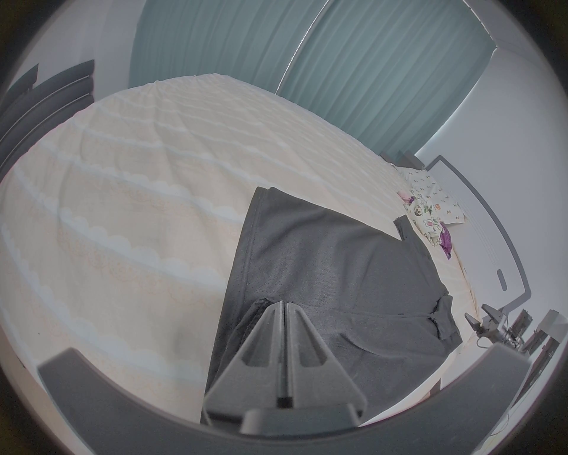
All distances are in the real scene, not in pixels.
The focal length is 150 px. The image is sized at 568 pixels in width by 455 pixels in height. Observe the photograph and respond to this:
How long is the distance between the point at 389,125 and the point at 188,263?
6.323 feet

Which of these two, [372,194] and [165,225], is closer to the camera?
[165,225]

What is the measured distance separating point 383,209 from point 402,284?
253 millimetres

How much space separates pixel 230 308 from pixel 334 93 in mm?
1649

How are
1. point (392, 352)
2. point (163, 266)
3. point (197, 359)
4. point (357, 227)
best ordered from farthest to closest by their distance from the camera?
point (357, 227) → point (392, 352) → point (163, 266) → point (197, 359)

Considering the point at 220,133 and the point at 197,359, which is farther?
the point at 220,133

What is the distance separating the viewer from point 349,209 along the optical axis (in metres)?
0.297

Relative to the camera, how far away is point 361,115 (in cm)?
117.7

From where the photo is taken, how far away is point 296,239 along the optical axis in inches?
7.22

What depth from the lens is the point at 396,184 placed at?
74.7 centimetres

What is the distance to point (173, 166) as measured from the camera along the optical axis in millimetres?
165

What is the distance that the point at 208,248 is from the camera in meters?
0.136

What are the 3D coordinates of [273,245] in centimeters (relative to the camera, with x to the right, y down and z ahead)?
(-1.0, 1.9, 16.6)

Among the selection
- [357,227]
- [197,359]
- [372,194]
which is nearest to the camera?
[197,359]

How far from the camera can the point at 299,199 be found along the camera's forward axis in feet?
0.740

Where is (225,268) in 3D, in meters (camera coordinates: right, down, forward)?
(-0.053, 0.037, 0.133)

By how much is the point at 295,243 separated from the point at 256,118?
393 mm

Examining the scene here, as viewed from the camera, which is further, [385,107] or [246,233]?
[385,107]

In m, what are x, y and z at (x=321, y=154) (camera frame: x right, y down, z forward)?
(0.110, -0.209, 0.410)

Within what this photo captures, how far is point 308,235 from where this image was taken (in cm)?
19.5

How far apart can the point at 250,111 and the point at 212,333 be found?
1.786 ft

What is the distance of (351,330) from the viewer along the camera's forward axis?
0.138 meters

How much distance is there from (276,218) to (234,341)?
0.442 feet
